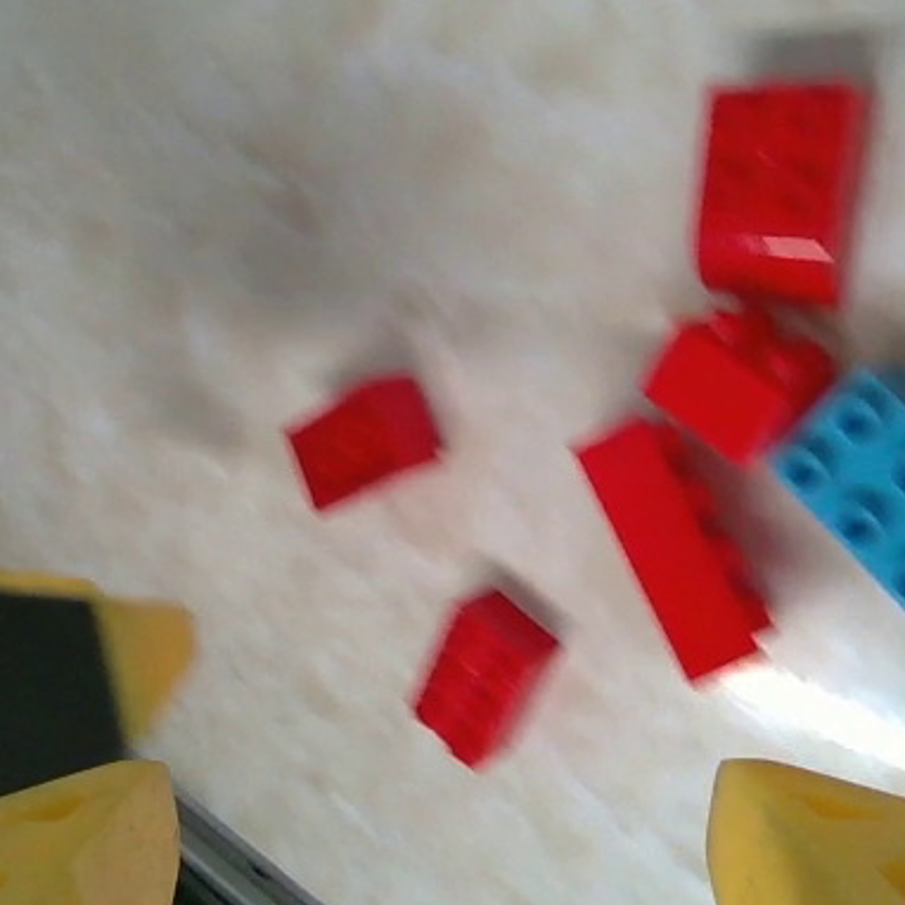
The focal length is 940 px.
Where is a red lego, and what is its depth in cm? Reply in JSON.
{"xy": [785, 148], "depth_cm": 19.6}
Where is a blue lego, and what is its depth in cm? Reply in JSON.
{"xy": [870, 458], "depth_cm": 19.7}
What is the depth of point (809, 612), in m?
0.232
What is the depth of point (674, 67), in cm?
23.0
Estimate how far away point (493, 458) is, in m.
0.292
